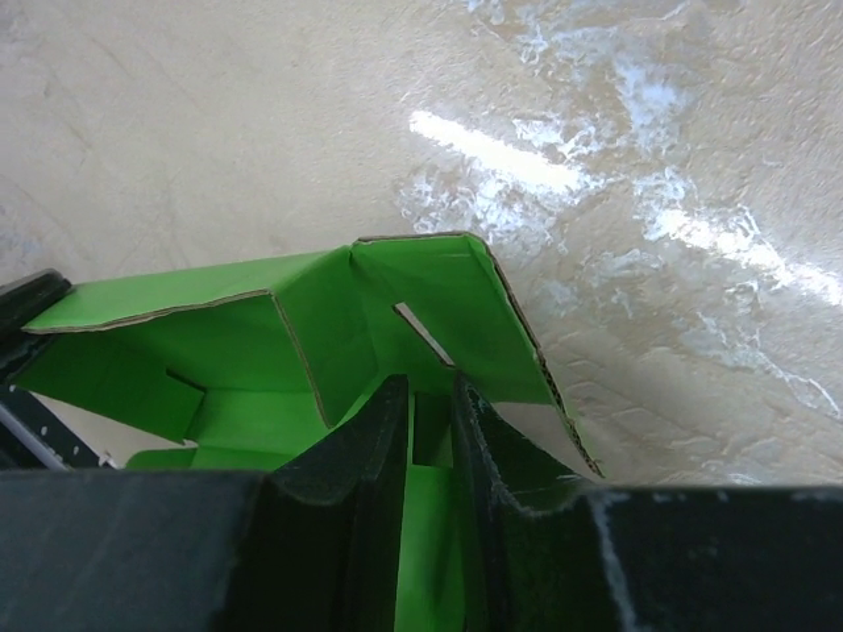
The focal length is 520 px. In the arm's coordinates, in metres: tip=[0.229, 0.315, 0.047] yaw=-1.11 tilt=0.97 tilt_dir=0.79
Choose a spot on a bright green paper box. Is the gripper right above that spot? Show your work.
Bright green paper box: pixel (203, 356)
Spot straight below the gripper: (427, 386)
Error right in the image ≈ -0.076 m
Error up in the image ≈ 0.008 m
Image right, in the arm's axes = (cos(yaw), sin(yaw)) = (cos(-1.11), sin(-1.11)) = (0.445, -0.896)
Image up, in the arm's axes = (-sin(yaw), cos(yaw)) = (0.896, 0.445)
Move = error right × image right + error up × image up = -0.076 × (0.445, -0.896) + 0.008 × (0.896, 0.445) = (-0.027, 0.072) m
New position = tip + move = (0.229, 0.315) + (-0.027, 0.072) = (0.202, 0.387) m
Length of the move = √((-0.027)² + 0.072²) = 0.077 m
Lined up (within 0.02 m)? 0.077 ≥ 0.02, so no
